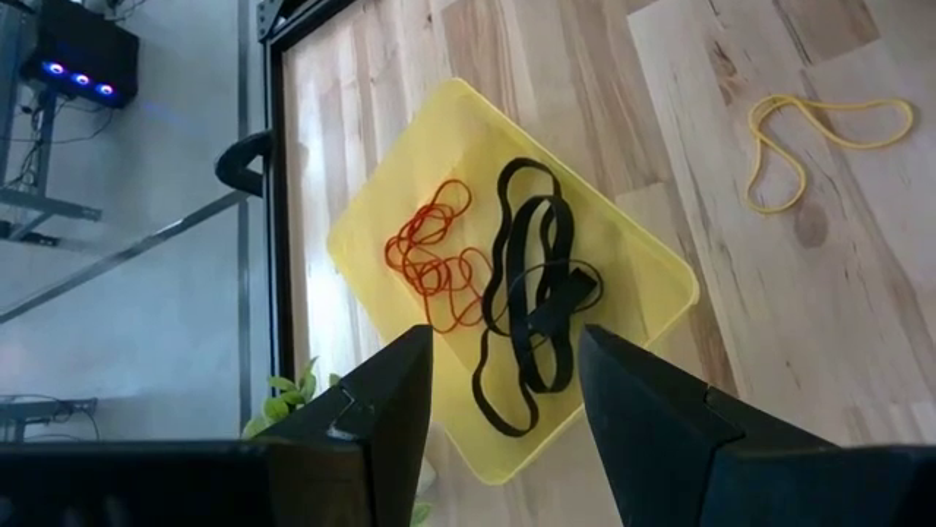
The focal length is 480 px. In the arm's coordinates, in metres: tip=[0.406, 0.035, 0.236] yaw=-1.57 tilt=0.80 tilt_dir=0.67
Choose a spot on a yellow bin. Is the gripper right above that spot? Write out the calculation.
Yellow bin: pixel (645, 275)
Where the gripper would land: (691, 374)
Offset right in the picture ≈ -0.023 m
Offset up in the picture ≈ 0.069 m
Picture right, in the arm's axes = (cos(yaw), sin(yaw)) = (cos(-1.57), sin(-1.57)) = (0.001, -1.000)
Picture up, in the arm's axes = (-sin(yaw), cos(yaw)) = (1.000, 0.001)
Move = offset right × picture right + offset up × picture up = -0.023 × (0.001, -1.000) + 0.069 × (1.000, 0.001) = (0.069, 0.023) m
New position = tip + move = (0.406, 0.035) + (0.069, 0.023) = (0.475, 0.058) m
Length of the move = √(0.069² + 0.023²) = 0.073 m
Lined up (within 0.02 m)? 0.073 ≥ 0.02, so no
